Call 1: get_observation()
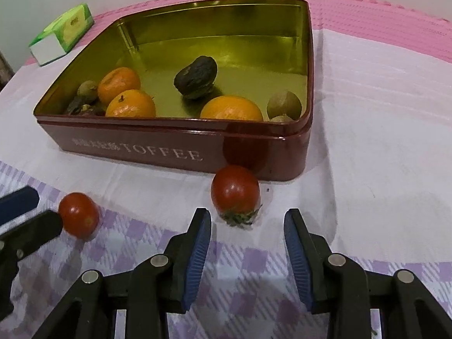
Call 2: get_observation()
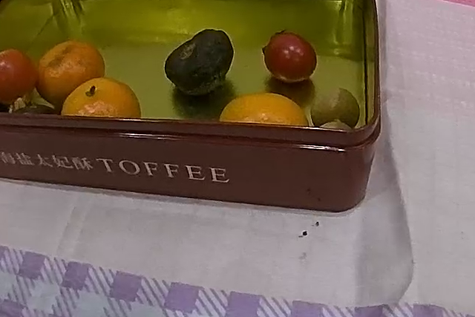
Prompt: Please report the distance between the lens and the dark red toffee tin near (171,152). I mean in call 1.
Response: 142 mm

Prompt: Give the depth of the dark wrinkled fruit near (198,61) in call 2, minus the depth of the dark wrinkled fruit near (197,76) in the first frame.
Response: 53 mm

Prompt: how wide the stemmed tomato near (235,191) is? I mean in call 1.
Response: 27 mm

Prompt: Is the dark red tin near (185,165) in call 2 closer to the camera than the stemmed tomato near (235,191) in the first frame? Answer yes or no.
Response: No

